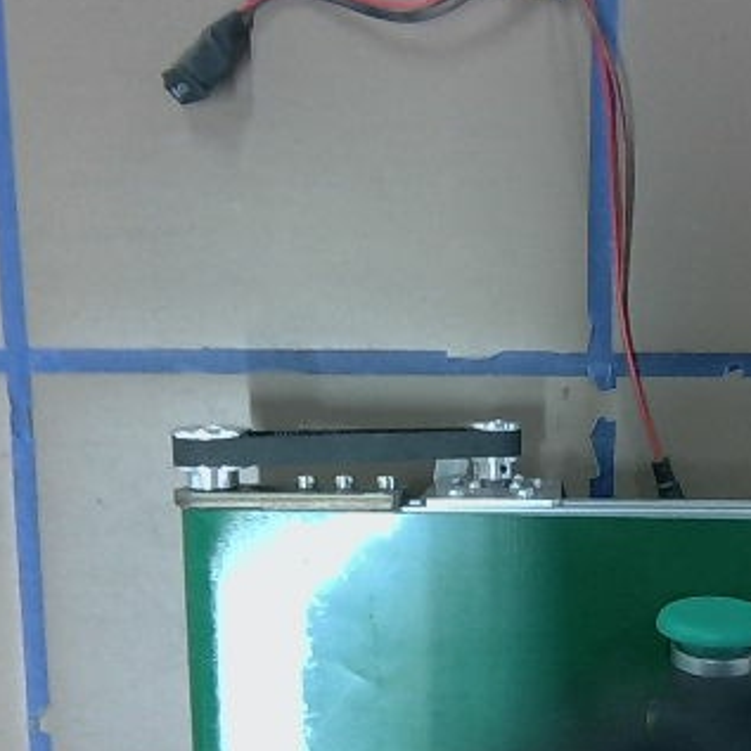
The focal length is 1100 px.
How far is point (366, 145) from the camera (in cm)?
43.3
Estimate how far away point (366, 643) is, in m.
0.388
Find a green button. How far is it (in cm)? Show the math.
Location: (704, 624)
Edge pixels: (716, 598), (716, 657)
Size in the image = 657 - 598 = 59 px
Actual size ≈ 2.0 cm
Distance from the camera = focal length · actual size / size in the image = 1100 · 2.0 / 59 = 37.3 cm
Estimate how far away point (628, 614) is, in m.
0.382
